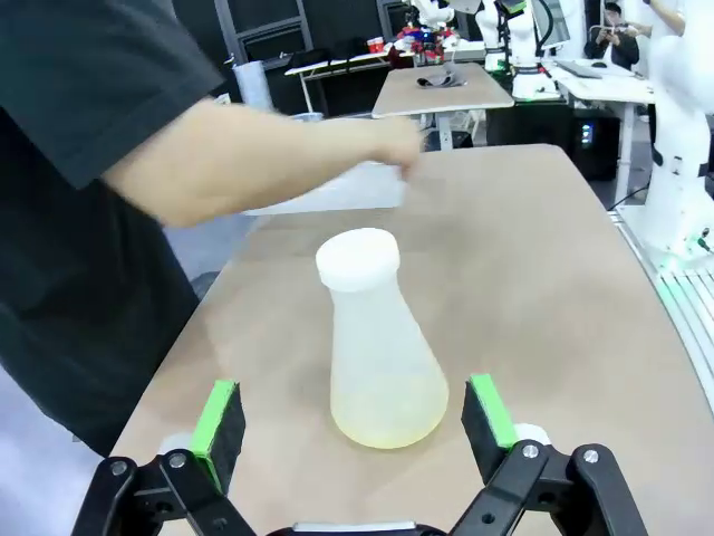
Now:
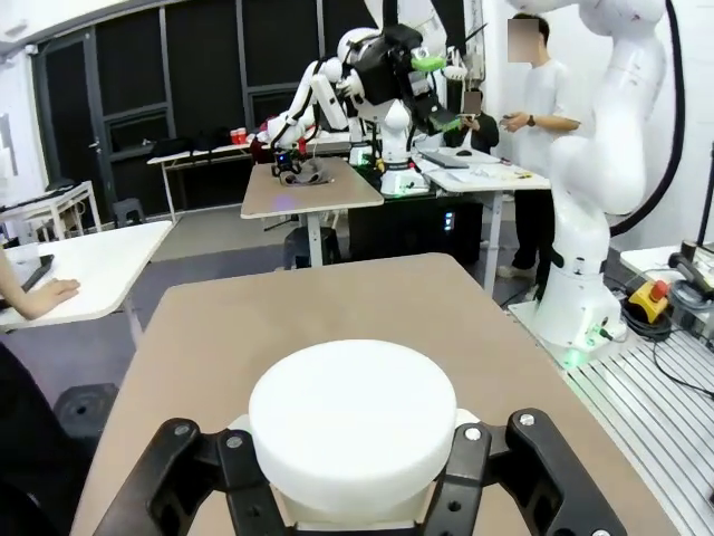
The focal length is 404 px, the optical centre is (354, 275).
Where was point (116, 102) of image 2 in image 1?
[248, 18]
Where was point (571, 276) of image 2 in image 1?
[670, 176]
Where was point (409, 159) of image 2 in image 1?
[539, 64]
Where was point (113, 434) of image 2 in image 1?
[226, 279]
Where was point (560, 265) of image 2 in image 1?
[660, 164]
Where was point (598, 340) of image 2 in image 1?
[697, 250]
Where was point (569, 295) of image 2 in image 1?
[668, 196]
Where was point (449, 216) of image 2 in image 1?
[586, 128]
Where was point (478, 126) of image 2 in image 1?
[617, 41]
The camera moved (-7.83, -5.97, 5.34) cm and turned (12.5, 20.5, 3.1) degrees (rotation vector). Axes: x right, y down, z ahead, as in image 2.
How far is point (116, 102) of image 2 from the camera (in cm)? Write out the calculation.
Match in image 1: (248, 18)
Lens distortion: too large to triangulate
Estimated depth ≈ 398.2 cm
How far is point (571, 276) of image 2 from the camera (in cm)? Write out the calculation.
Match in image 1: (670, 176)
Lens distortion: too large to triangulate
Estimated depth ≈ 66.9 cm
